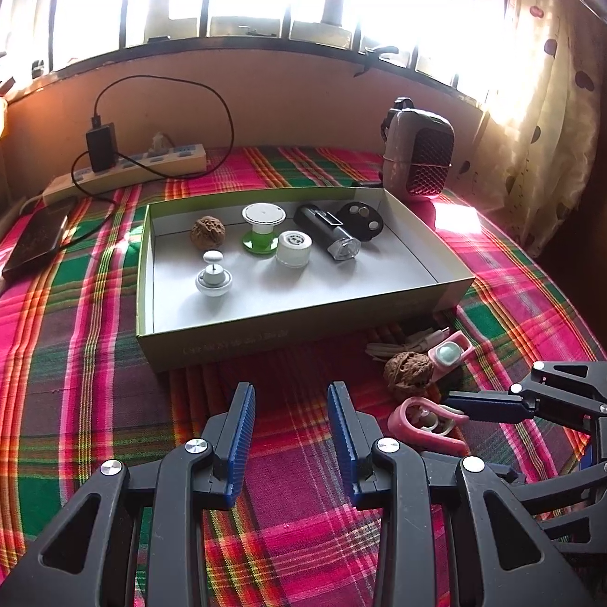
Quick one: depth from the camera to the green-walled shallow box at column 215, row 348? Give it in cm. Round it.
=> ~15 cm
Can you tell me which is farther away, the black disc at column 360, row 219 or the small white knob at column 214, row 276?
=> the black disc
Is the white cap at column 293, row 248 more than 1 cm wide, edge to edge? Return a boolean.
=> true
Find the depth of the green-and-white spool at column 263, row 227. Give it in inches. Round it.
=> ~8 in
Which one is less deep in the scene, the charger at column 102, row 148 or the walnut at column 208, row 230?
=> the walnut
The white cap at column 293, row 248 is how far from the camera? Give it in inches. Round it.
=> ~8 in
